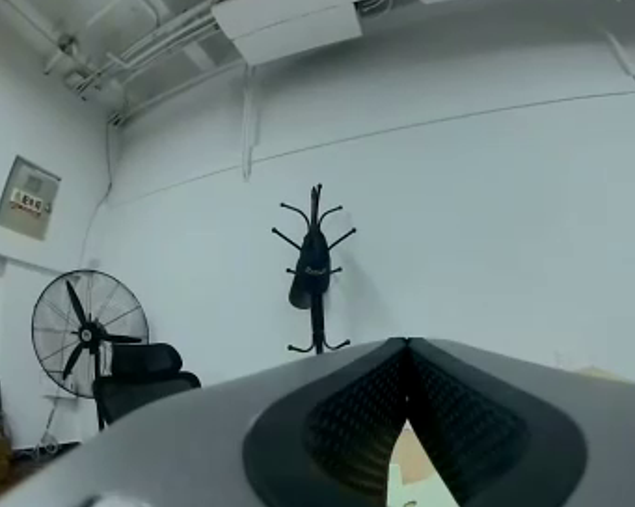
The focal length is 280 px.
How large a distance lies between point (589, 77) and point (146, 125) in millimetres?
3594

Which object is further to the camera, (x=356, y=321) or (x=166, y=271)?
(x=166, y=271)

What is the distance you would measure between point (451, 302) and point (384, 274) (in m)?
0.328

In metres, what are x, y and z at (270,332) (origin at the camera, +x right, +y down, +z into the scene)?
(-0.240, 0.398, 1.469)

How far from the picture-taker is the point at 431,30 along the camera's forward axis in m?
1.460

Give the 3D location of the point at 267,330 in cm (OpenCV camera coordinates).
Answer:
(-26.0, 39.1, 147.8)

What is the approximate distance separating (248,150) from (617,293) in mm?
2188

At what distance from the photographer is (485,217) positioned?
1.113 meters

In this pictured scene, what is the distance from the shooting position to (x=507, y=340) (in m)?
0.988

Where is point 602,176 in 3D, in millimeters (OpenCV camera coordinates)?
(1348, -336, 865)

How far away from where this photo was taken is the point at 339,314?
1.333 metres

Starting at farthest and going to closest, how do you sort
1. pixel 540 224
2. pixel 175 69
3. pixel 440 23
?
pixel 175 69
pixel 440 23
pixel 540 224

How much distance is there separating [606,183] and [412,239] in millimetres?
1029

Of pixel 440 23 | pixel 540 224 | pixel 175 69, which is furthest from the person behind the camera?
pixel 175 69

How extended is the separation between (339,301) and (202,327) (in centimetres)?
85.7

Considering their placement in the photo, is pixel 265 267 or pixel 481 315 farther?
pixel 265 267

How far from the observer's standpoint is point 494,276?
105.4 cm

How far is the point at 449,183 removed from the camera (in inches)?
47.84

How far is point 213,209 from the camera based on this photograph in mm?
1814

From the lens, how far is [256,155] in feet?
5.827

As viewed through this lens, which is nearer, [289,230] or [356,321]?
[356,321]

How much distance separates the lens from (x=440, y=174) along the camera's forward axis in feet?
4.083

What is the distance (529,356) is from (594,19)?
2345 millimetres
